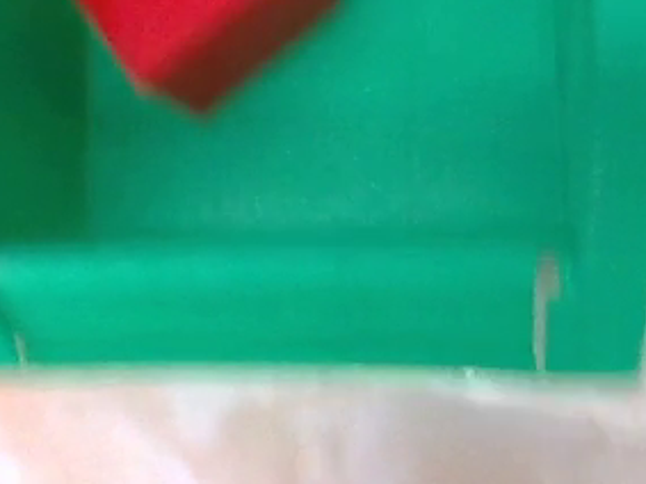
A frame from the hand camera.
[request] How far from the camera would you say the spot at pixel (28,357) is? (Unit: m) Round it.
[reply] roughly 0.16 m
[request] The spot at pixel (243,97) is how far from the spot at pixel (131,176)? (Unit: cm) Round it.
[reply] roughly 3 cm
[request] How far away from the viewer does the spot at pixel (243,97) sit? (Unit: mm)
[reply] roughly 185 mm
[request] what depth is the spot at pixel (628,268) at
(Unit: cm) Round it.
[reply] roughly 12 cm
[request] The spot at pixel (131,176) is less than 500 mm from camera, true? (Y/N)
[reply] Y
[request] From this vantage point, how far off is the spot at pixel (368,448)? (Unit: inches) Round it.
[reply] roughly 7 in
